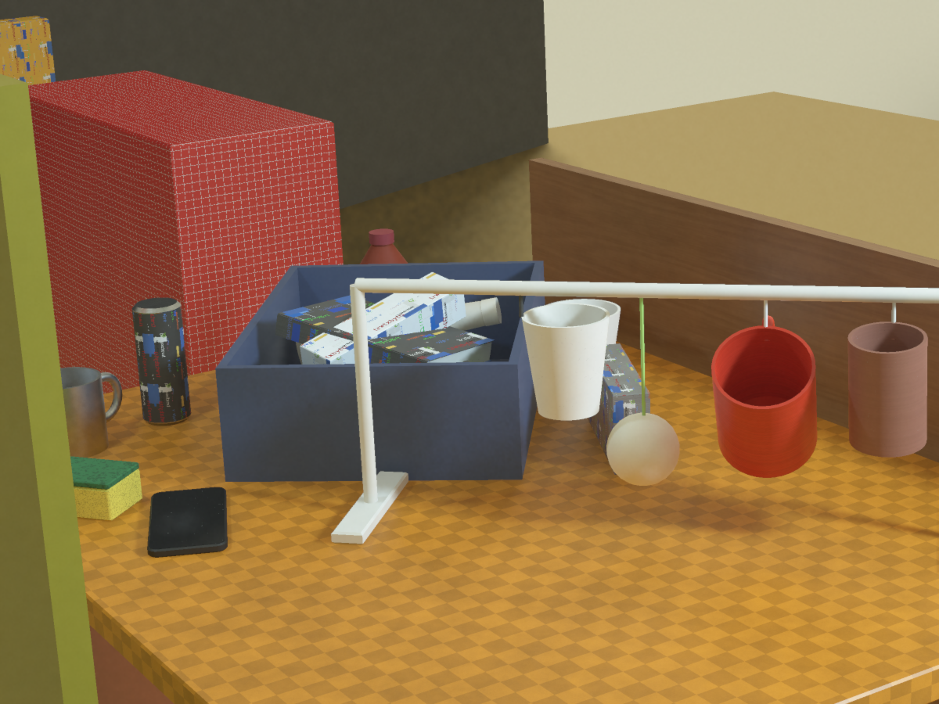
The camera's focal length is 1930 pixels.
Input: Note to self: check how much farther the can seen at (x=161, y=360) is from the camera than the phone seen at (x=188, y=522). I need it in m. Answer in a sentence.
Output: Depth difference is 0.27 m.
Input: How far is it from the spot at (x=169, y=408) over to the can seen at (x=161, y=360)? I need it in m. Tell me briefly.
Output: Approximately 0.06 m.
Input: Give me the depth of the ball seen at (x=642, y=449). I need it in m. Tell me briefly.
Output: Maybe 1.73 m.
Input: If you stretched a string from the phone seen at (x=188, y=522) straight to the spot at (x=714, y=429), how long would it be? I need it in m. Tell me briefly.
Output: About 0.57 m, straight-line.
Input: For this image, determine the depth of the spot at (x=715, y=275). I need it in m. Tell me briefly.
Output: About 2.20 m.
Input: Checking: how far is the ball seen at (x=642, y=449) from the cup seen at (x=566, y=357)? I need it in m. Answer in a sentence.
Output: My estimate is 0.11 m.
